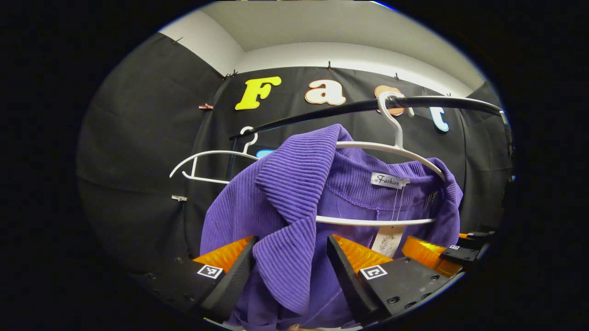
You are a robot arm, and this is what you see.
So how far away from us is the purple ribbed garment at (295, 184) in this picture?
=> 4.4 in
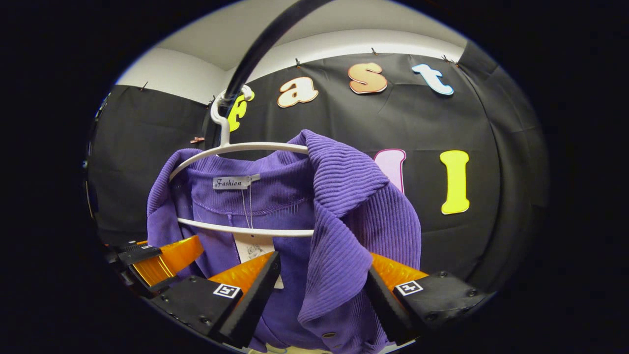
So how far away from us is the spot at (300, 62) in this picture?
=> 27.9 in
